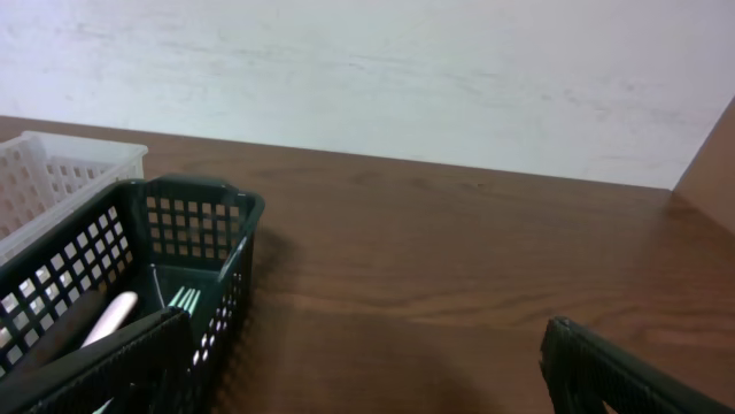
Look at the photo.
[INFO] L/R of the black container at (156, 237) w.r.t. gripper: left
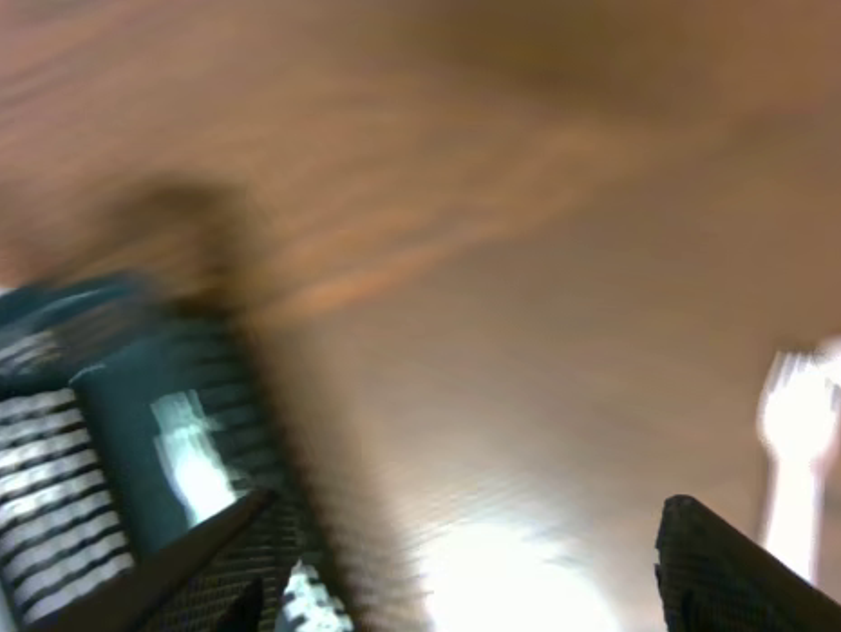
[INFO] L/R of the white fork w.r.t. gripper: right
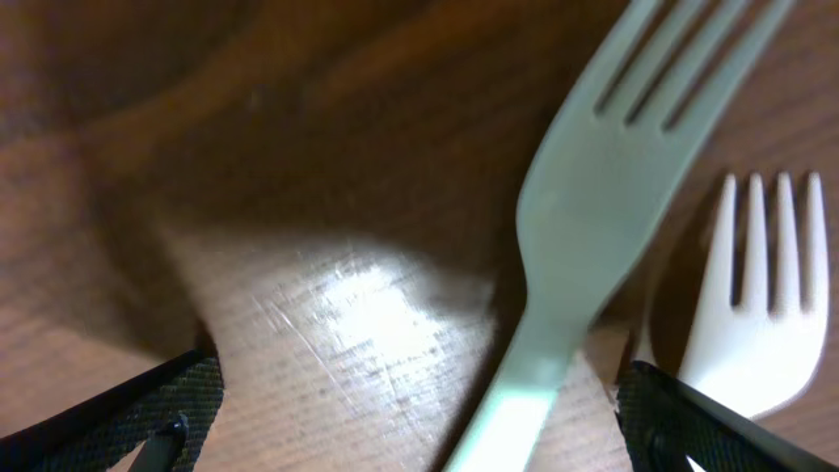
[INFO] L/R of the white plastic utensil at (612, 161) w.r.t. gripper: right
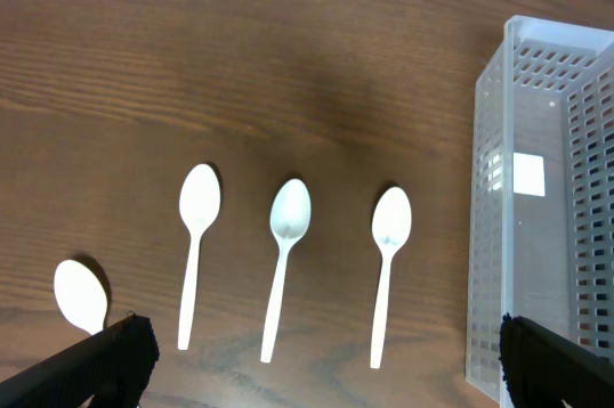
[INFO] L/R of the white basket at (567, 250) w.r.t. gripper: right
